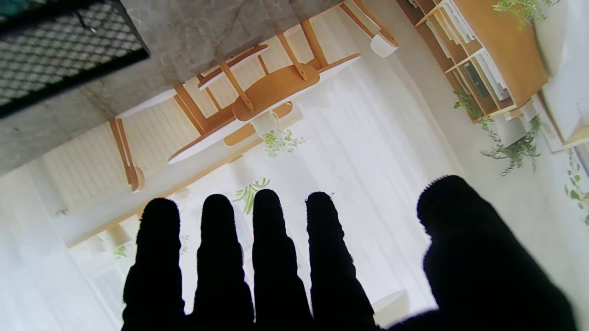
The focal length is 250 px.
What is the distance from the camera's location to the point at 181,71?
42.1 centimetres

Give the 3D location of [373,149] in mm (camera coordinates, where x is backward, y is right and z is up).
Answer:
(-470, 160, 34)

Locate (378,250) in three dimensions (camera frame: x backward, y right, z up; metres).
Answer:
(-0.454, 0.164, -0.150)

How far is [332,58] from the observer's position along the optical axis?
0.487 metres

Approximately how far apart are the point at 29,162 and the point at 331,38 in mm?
612

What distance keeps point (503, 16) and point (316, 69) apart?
0.427m

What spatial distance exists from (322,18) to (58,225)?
630 millimetres

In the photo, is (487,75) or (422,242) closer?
(422,242)

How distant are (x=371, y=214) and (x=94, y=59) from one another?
0.442m

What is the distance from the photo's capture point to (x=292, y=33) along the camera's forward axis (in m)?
0.490

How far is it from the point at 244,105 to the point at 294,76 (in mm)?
109

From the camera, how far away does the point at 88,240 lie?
0.454m

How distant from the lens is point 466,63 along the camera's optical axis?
0.498 m

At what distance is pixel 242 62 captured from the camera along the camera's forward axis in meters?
0.484

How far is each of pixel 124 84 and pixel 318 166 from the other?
331mm

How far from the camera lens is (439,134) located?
47.7 centimetres

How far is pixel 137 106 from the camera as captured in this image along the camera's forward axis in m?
0.468

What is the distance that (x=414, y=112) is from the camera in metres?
0.480

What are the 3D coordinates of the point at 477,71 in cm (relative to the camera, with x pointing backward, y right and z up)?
(-49.7, 37.9, 19.1)

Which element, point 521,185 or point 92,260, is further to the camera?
point 521,185
